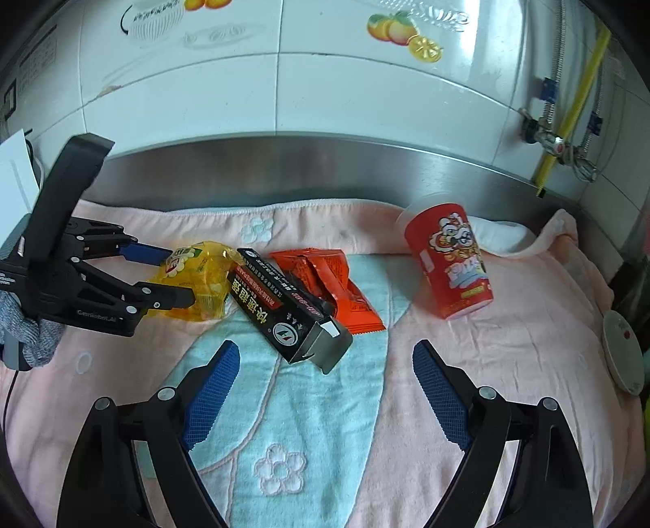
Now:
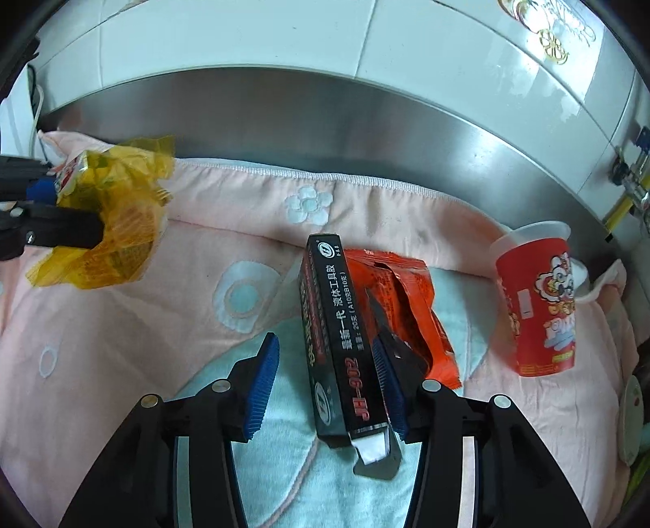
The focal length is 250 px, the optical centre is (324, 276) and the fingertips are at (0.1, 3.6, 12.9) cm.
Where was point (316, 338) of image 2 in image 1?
[265, 298]
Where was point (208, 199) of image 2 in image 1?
[189, 238]
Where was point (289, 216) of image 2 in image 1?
[244, 239]
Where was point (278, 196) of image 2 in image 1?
[236, 227]
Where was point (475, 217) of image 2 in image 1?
[386, 210]
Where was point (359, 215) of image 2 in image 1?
[293, 229]
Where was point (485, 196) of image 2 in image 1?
[402, 191]
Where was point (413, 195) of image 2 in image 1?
[333, 206]
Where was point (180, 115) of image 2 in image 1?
[160, 180]
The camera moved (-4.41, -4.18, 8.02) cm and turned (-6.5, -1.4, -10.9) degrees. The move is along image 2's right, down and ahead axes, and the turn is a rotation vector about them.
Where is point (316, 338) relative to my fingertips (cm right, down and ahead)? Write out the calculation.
Same point in image 1: (265, 298)
Lens distortion: small
Without the rotation = (265, 298) rotated by (6.5, 1.4, 10.9) degrees = (271, 259)
Disparity in y = 259 - 338 = -79 px
Pixels from centre = 259 - 276 = -17 px
Depth = (focal length × move down - pixels from centre × move ahead) / disparity = (250 × (-4.18) - (-17) × 8.02) / (-79) = (-1045 - (-136.34)) / (-79) = -908.66 / (-79) = 11.5 cm
Right of the camera = (x - centre x) × depth / focal length = (316 - 324) × 11.5 / 250 = -0.4 cm
Down from the camera = (y - centre y) × depth / focal length = (338 - 276) × 11.5 / 250 = 2.9 cm
Offset = (right, down, depth) - fingertips = (-0.4, 2.9, 11.5) - (0.1, 3.6, 12.9) = (-0.5, -0.7, -1.4) cm
If I closed now, would that point be between the fingertips? maybe
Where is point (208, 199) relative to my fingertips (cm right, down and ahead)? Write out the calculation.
Same point in image 1: (189, 238)
Lens distortion: too large to triangulate
Depth ≈ 18.0 cm
Right of the camera ≈ -9.4 cm
Down from the camera ≈ -6.2 cm
Offset = (right, down, depth) - fingertips = (-9.4, -6.2, 18.0) - (0.1, 3.6, 12.9) = (-9.5, -9.8, 5.1) cm
If I closed now, would that point be between the fingertips? no
